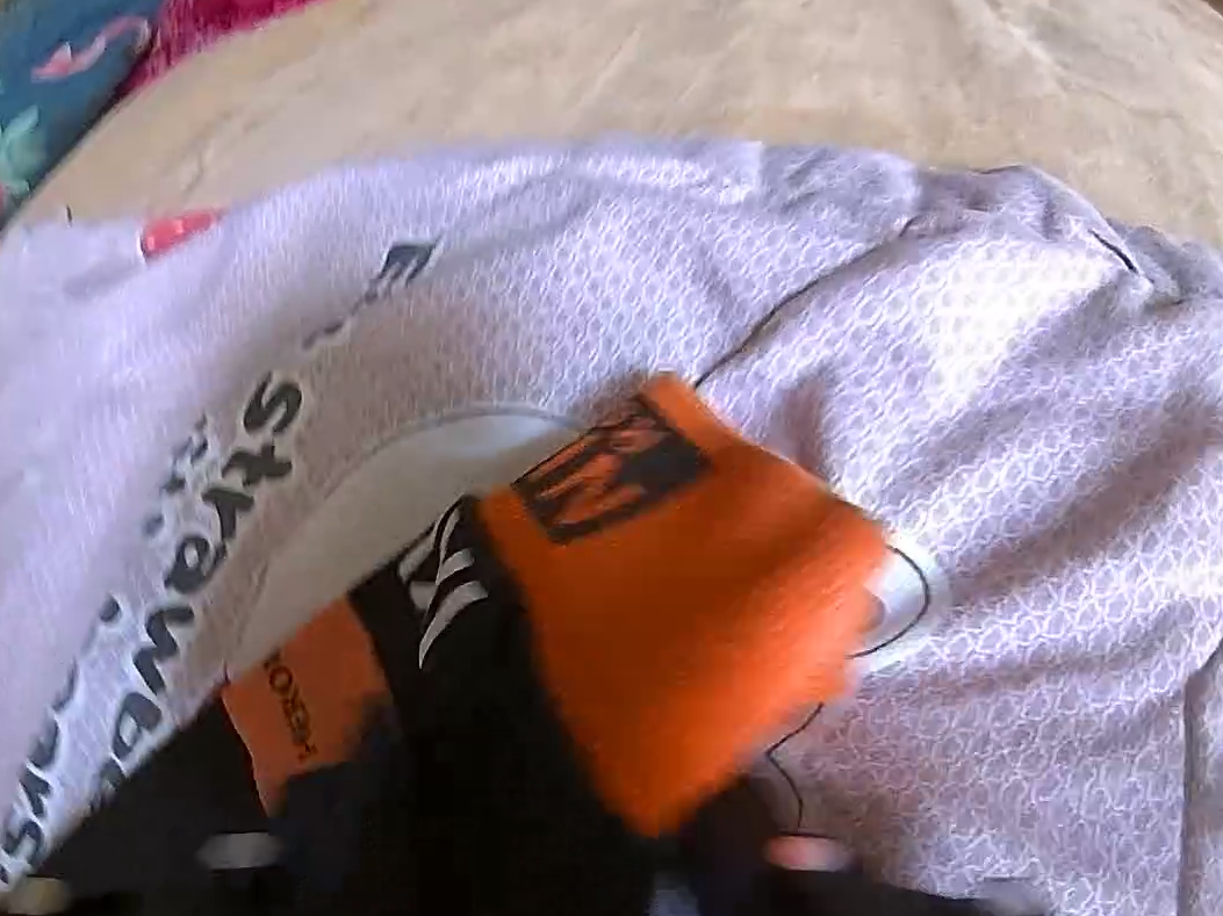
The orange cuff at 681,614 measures 5.5 cm across.
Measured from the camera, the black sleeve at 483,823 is 10.6 cm away.
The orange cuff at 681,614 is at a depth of 10.2 cm.
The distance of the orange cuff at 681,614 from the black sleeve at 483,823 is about 4.5 cm.
